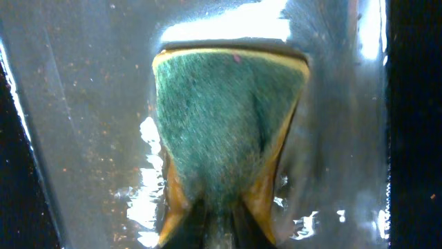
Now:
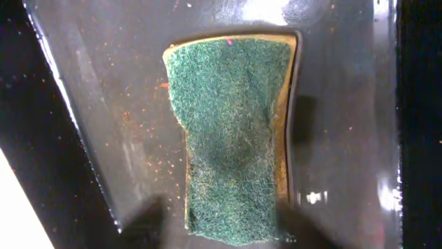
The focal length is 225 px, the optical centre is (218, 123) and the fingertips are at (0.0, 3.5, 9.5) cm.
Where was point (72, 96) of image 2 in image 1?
[31, 113]
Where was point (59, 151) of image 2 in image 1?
[9, 175]
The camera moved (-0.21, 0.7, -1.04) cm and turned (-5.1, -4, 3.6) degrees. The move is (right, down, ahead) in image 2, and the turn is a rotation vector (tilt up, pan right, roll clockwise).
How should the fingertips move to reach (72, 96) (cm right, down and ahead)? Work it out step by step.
In image 1: (31, 113)
Lens distortion: small
With the camera's turn undone = (31, 113) rotated by (5.1, 4, -3.6) degrees = (54, 105)
Disparity in x = 54 - 72 = -18 px
Pixels from centre = 54 - 218 = -164 px
Depth = (focal length * move right - pixels from centre * move ahead) / disparity = (225 * (-0.21) - (-164) * (-1.04)) / (-18) = (-47.25 - 170.56) / (-18) = -217.81 / (-18) = 12.1 cm
Right of the camera ≈ -8.0 cm
Down from the camera ≈ -1.5 cm
Offset = (right, down, depth) - fingertips = (-8.0, -1.5, 12.1) - (0.0, 3.5, 9.5) = (-8.0, -5.0, 2.6) cm
Would closing now pinch that exact spot? no
